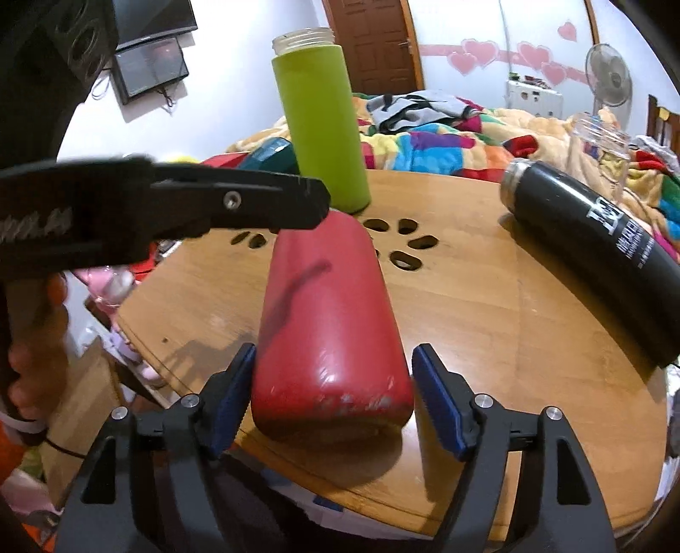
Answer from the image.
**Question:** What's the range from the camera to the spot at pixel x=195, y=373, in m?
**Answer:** ~0.152 m

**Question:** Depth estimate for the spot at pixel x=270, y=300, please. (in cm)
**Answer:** ~11.3 cm

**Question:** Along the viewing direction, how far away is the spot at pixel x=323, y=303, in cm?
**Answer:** ~9.8 cm

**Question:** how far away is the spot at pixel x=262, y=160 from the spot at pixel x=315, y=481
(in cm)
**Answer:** ~29.5 cm

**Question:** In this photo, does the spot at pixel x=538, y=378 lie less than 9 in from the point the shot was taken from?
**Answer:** yep

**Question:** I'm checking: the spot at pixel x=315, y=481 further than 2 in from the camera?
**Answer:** yep

